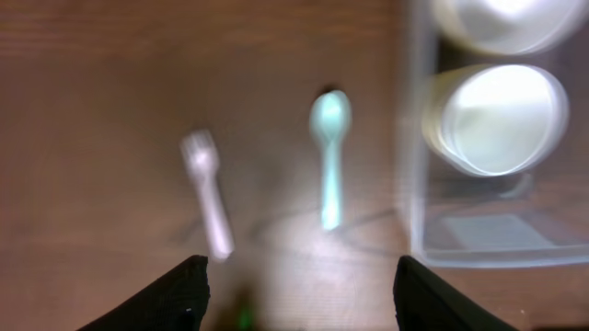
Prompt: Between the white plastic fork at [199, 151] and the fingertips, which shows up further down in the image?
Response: The fingertips are further down in the image.

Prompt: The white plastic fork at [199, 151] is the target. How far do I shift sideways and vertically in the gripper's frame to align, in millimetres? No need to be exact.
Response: To center the white plastic fork at [199, 151] on the tool axis, the gripper moves 110 mm to the left and 62 mm down.

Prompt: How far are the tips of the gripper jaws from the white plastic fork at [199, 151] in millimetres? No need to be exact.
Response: The fingertips are 271 mm from the white plastic fork at [199, 151].

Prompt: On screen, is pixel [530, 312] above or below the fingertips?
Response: In the photo, pixel [530, 312] is below the fingertips.

